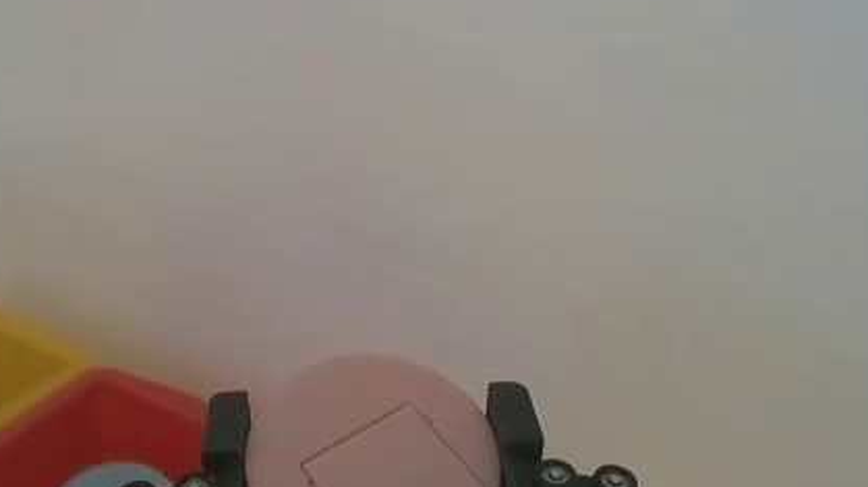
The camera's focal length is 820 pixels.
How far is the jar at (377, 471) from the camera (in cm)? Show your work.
Actual span ≈ 4.7 cm
Edge pixels: (250, 483), (498, 461)
Apparent span = √((498 - 250)² + (483 - 461)²) = 249 px
Distance = focal length × actual span / apparent span = 820 × 4.7 / 249 = 15.5 cm
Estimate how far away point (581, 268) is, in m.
0.318
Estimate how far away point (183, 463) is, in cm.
40.8
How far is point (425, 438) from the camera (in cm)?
15.9
